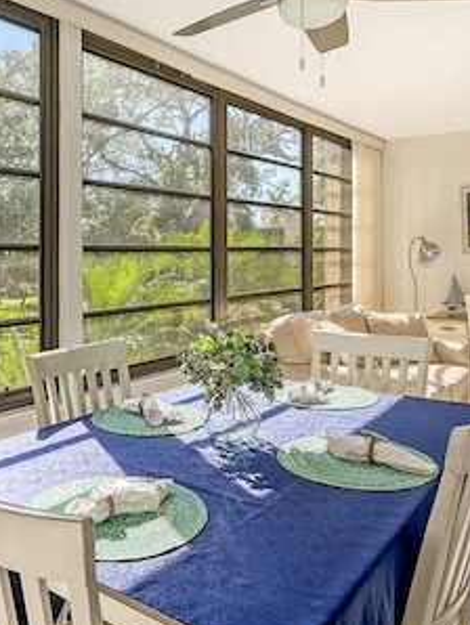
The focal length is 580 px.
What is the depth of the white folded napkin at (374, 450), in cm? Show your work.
Edge pixels: (325, 441), (436, 464)
Actual span ≈ 29.2 cm
Apparent span = √((436 − 325)² + (464 − 441)²) = 113 px
Distance = focal length × actual span / apparent span = 580 × 29.2 / 113 = 149.9 cm
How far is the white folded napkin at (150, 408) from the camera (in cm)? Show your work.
Edge pixels: (127, 398), (179, 423)
Actual span ≈ 19.0 cm
Apparent span = √((179 − 127)² + (423 − 398)²) = 58 px
Distance = focal length × actual span / apparent span = 580 × 19.0 / 58 = 190.0 cm
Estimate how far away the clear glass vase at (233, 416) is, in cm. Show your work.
Edge pixels: (233, 387), (233, 446)
Actual span ≈ 18.5 cm
Apparent span = 446 − 387 = 59 px
Distance = focal length × actual span / apparent span = 580 × 18.5 / 59 = 181.9 cm
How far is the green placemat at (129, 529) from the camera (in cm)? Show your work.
Edge pixels: (30, 506), (206, 506)
Actual span ≈ 35.6 cm
Apparent span = 206 − 30 = 176 px
Distance = focal length × actual span / apparent span = 580 × 35.6 / 176 = 117.3 cm
